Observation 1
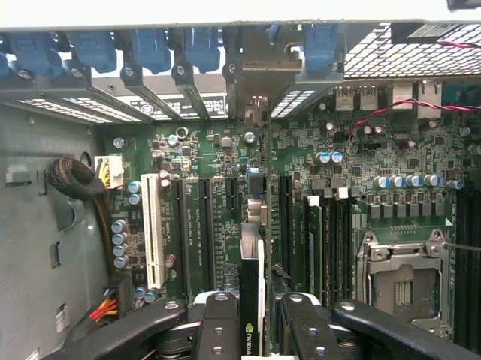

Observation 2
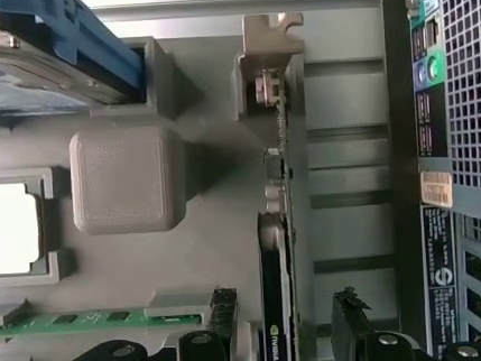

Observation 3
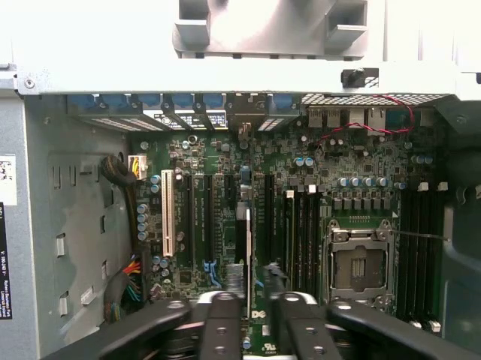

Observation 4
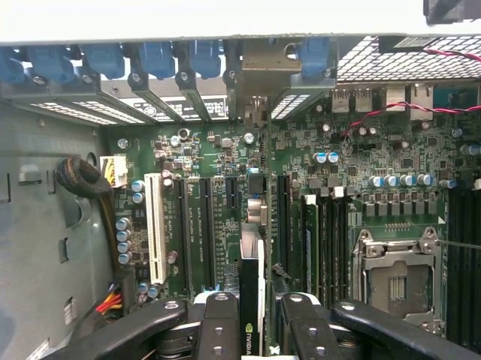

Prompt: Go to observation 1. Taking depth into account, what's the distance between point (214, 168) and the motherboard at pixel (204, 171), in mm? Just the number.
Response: 8

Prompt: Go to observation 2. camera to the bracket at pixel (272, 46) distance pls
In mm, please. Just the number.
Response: 136

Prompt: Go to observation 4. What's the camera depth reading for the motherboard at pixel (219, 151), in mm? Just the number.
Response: 236

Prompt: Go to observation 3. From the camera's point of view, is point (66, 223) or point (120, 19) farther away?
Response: point (120, 19)

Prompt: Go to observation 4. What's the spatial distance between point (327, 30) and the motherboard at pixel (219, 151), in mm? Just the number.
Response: 158

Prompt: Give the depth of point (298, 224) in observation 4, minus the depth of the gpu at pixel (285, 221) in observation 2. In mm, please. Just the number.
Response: 56

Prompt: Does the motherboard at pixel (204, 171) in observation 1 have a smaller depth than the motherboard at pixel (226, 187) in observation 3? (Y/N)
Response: Y

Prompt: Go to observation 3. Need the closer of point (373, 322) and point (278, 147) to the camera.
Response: point (373, 322)

